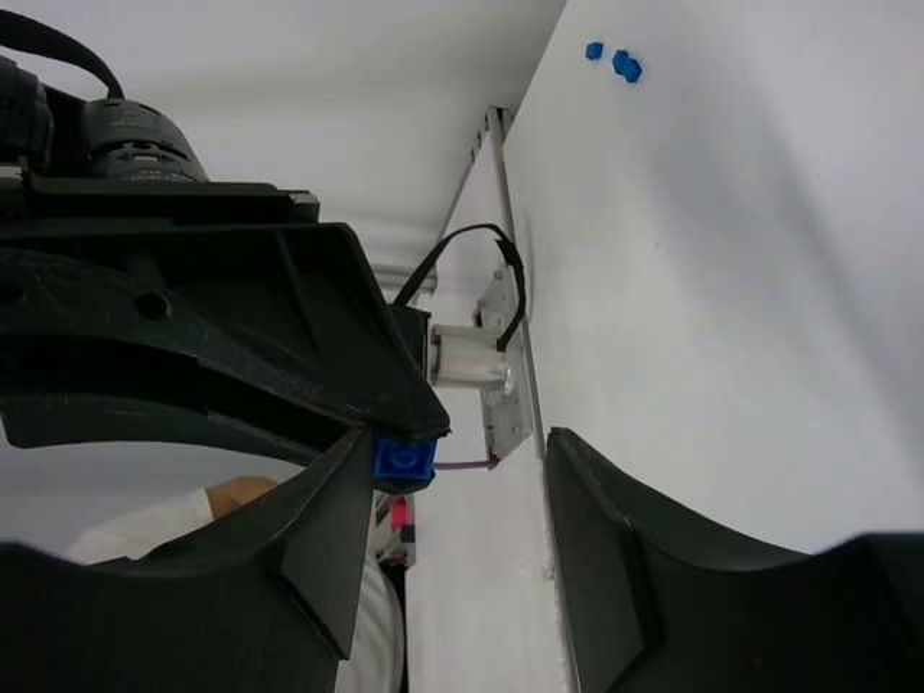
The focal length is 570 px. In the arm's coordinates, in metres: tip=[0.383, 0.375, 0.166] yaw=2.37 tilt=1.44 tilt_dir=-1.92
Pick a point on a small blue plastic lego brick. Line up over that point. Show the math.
Small blue plastic lego brick: at (399, 461)
Going straight down, the gripper lands at: (461, 436)
Error right in the picture ≈ -0.016 m
Error up in the picture ≈ -0.005 m
Picture right, in the arm's axes = (cos(yaw), sin(yaw)) = (cos(2.37), sin(2.37)) = (-0.717, 0.697)
Picture up, in the arm's axes = (-sin(yaw), cos(yaw)) = (-0.697, -0.717)
Move = error right × picture right + error up × picture up = -0.016 × (-0.717, 0.697) + (-0.005) × (-0.697, -0.717) = (0.015, -0.008) m
Target = tip + move = (0.383, 0.375) + (0.015, -0.008) = (0.398, 0.367) m
Length of the move = √(0.015² + (-0.008)²) = 0.017 m
Already lined up (within 0.02 m)? 0.017 < 0.02, so yes
